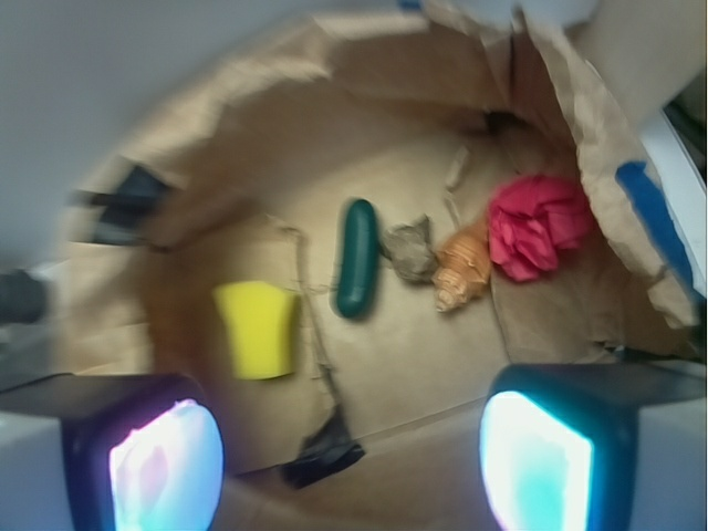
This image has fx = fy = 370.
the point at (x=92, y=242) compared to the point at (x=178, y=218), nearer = point at (x=92, y=242)
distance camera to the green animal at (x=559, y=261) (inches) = Green animal not found.
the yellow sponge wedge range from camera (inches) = 8
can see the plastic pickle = Yes.
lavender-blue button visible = No.
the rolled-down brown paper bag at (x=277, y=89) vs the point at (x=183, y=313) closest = rolled-down brown paper bag at (x=277, y=89)
